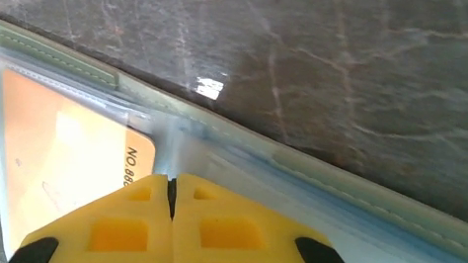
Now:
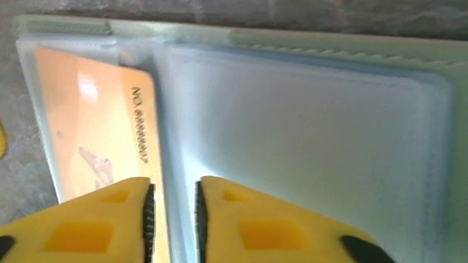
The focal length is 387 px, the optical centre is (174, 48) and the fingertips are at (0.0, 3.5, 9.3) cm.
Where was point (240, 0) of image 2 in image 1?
[237, 53]
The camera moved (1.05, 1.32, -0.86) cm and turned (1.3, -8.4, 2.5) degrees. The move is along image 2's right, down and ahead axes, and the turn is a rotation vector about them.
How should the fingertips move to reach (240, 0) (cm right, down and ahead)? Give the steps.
Match in image 1: (237, 53)
Lens distortion: small
Without the rotation = (237, 53) rotated by (-1.3, 8.4, -2.5) degrees = (297, 58)
Shift in y = 58 - 0 = 58 px
Pixels from centre = 58 - 48 = 10 px
Depth = (focal length * move down - pixels from centre * move ahead) / shift = (387 * 1.32 - 10 * (-0.86)) / 58 = (510.84 - (-8.6)) / 58 = 519.44 / 58 = 9.0 cm
Right of the camera = (x - centre x) * depth / focal length = (240 - 174) * 9.0 / 387 = 1.5 cm
Down from the camera = (y - centre y) * depth / focal length = (0 - 48) * 9.0 / 387 = -1.1 cm
Offset = (right, down, depth) - fingertips = (1.5, -1.1, 9.0) - (0.0, 3.5, 9.3) = (1.5, -4.6, -0.3) cm
Between the fingers? no
